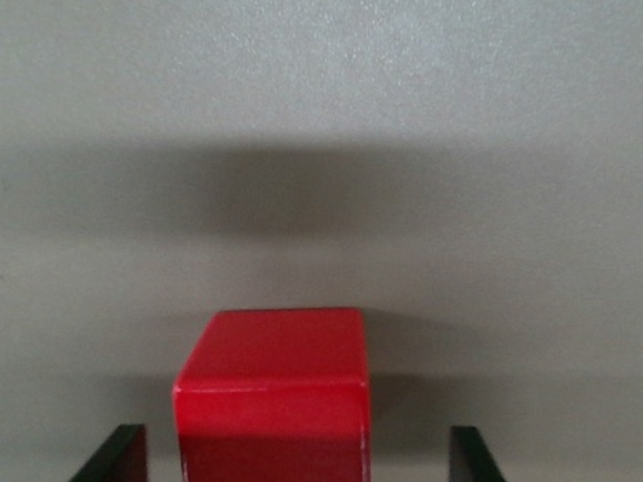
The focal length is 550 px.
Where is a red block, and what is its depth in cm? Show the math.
Position in the image: (270, 387)
Edge pixels: (176, 428), (367, 423)
Span in the image = sqrt((367 - 176)^2 + (428 - 423)^2) = 191 px
Actual span: about 4.5 cm
Depth = focal length * actual span / span in the image = 550 * 4.5 / 191 = 13.0 cm
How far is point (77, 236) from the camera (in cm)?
16.8
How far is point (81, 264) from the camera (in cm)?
17.0
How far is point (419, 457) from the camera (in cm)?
18.7
